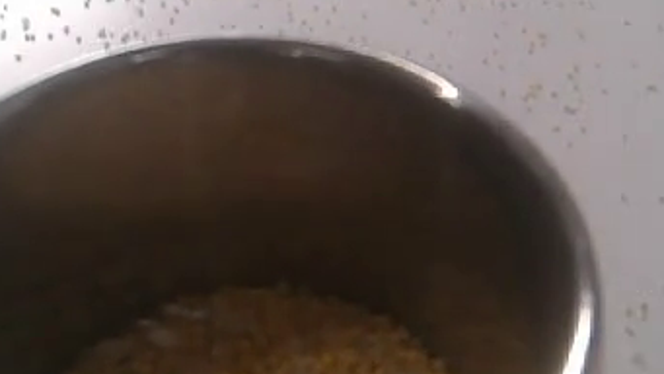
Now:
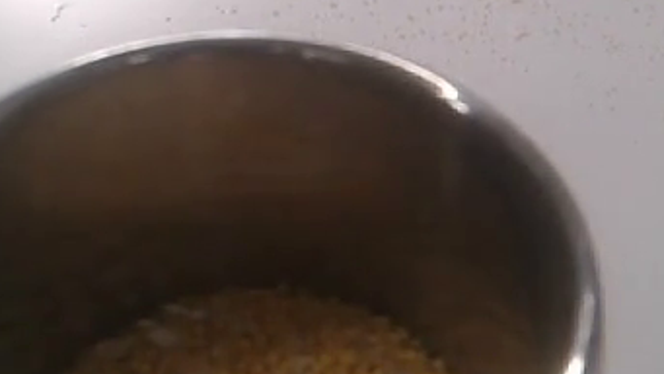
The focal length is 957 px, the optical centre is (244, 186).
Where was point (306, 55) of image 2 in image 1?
moved
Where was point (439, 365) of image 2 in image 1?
moved
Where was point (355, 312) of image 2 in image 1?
moved
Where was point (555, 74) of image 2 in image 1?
hidden
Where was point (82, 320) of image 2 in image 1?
moved
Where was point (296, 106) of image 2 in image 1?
moved
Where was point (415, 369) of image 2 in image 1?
moved
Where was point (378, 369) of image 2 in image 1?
moved
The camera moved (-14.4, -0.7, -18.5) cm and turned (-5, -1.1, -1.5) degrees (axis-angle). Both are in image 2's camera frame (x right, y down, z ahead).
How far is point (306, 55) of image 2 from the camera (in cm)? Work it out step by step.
In image 1: it moved, so can't triangulate
Depth ~ 11.9 cm
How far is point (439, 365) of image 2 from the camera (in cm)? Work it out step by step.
In image 1: it moved, so can't triangulate
Depth ~ 13.0 cm
